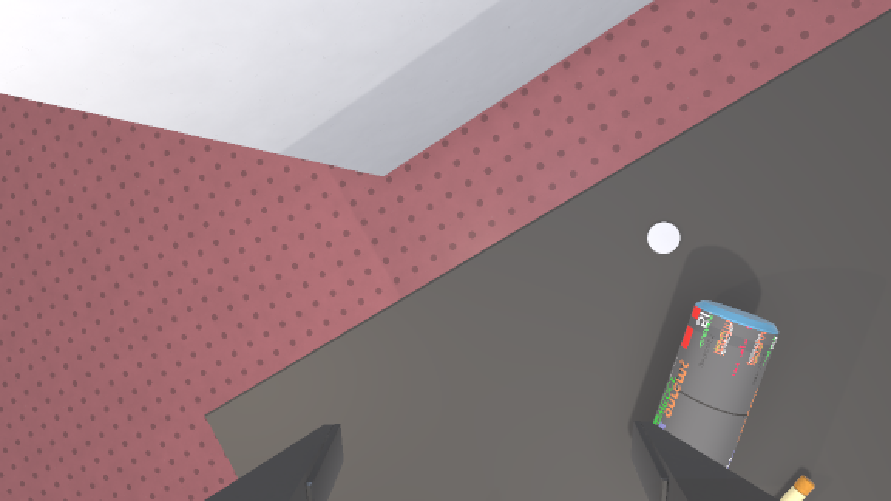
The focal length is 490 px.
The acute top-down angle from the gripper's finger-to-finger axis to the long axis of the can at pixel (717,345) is 72°.
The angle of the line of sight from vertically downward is 16°.
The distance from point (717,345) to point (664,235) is 8.7 cm.
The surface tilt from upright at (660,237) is 90°.
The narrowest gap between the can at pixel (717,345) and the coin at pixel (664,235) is 4.0 cm.
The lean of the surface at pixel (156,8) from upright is 0°.
